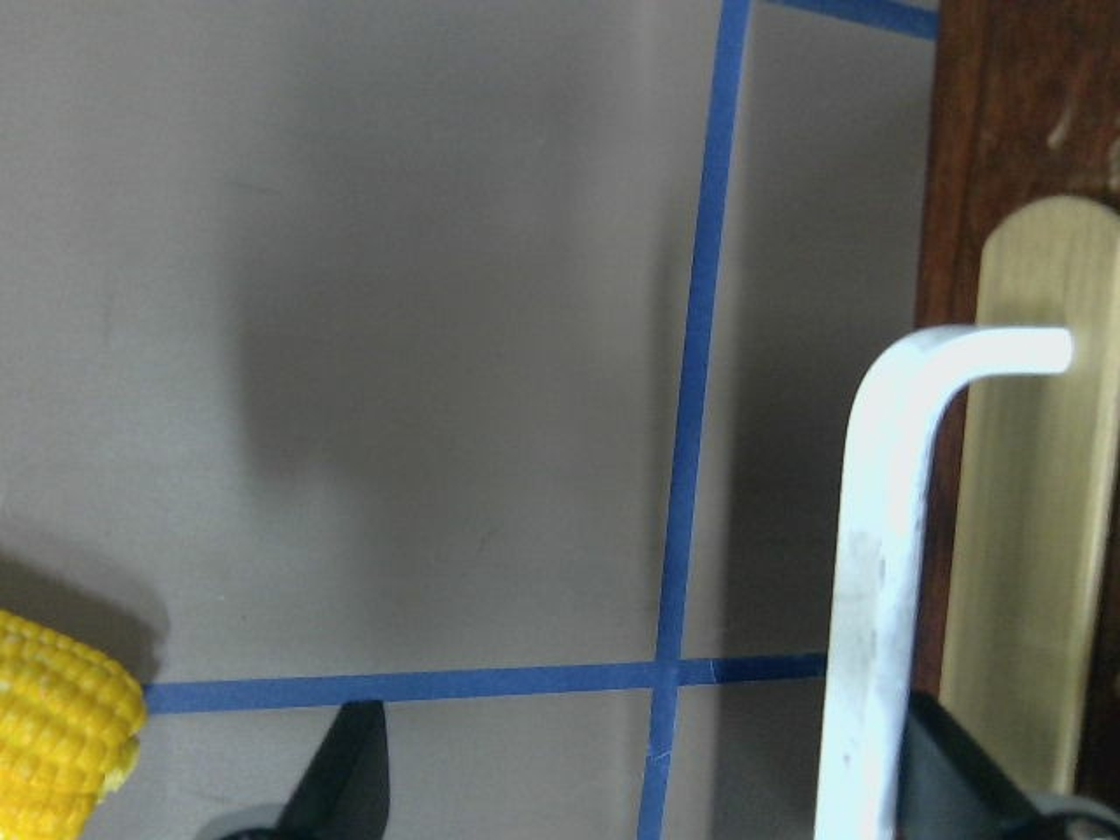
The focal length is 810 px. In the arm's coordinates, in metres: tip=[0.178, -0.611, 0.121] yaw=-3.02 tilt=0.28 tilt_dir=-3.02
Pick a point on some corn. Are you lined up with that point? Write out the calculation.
Corn: at (72, 707)
Where the gripper would land: (506, 555)
Error right in the image ≈ -0.121 m
Error up in the image ≈ -0.016 m
Image right, in the arm's axes = (cos(yaw), sin(yaw)) = (cos(-3.02), sin(-3.02)) = (-0.993, -0.121)
Image up, in the arm's axes = (-sin(yaw), cos(yaw)) = (0.121, -0.993)
Move = error right · image right + error up · image up = -0.121 · (-0.993, -0.121) + (-0.016) · (0.121, -0.993) = (0.118, 0.031) m
Target = tip + move = (0.178, -0.611) + (0.118, 0.031) = (0.296, -0.580) m
Length of the move = √(0.118² + 0.031²) = 0.122 m
Lined up (within 0.02 m)? 0.122 ≥ 0.02, so no
